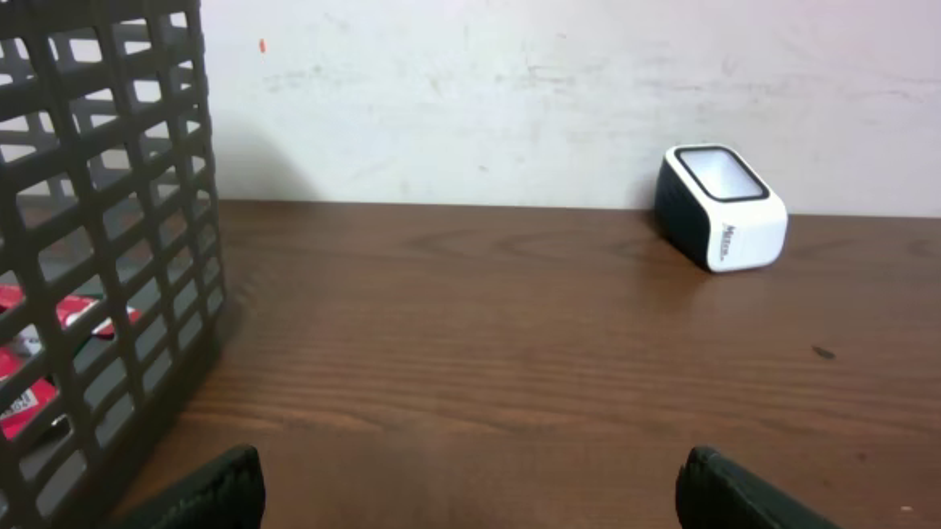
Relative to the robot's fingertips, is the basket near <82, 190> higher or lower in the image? In the image, the basket near <82, 190> appears higher than the robot's fingertips.
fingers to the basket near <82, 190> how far 194 millimeters, roughly.
